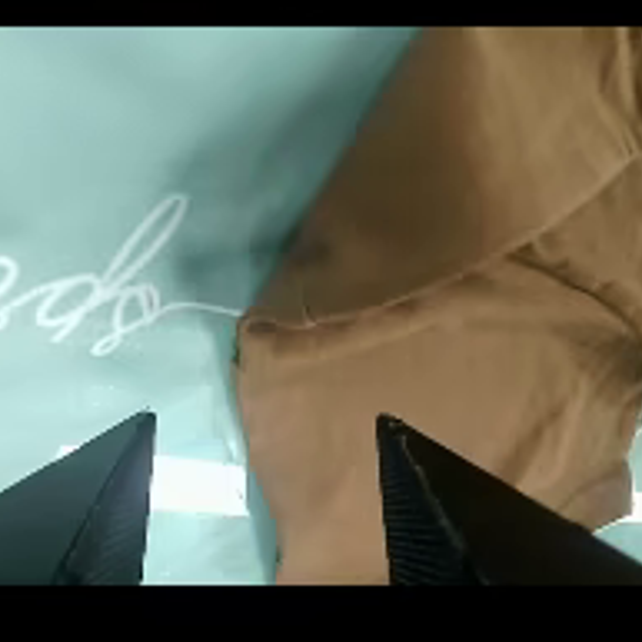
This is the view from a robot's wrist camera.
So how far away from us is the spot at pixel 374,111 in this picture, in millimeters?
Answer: It's about 211 millimeters away.
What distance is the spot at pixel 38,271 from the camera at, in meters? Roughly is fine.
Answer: 0.18 meters or so.
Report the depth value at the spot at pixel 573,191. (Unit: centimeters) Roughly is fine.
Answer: Approximately 27 centimeters.
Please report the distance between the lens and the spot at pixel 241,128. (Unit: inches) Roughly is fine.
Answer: I'd say 8 inches.
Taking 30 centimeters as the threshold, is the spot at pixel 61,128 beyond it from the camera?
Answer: Nope
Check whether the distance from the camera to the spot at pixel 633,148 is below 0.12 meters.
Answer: Nope
